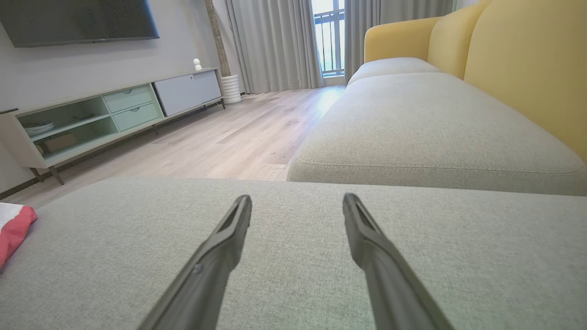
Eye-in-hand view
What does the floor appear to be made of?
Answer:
Wood or wood-look planks
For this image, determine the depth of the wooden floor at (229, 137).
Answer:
The estimated depth of the wooden floor at (229, 137) from the camera is 183 centimetres.
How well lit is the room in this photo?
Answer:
The room is brightly and fairly evenly lit.
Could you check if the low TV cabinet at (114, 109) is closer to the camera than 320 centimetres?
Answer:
Yes.
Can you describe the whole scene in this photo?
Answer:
This is a living room seen from just above a grey fabric seat, with two dark gripper fingers in the foreground. A sofa with a yellow back runs along the right, and a low cabinet stands beneath a wall-mounted screen on the left. Curtains hang around a bright window at the far end.
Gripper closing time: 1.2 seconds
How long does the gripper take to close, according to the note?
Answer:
The gripper takes 1.2 seconds to close.
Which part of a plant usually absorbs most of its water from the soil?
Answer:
The roots
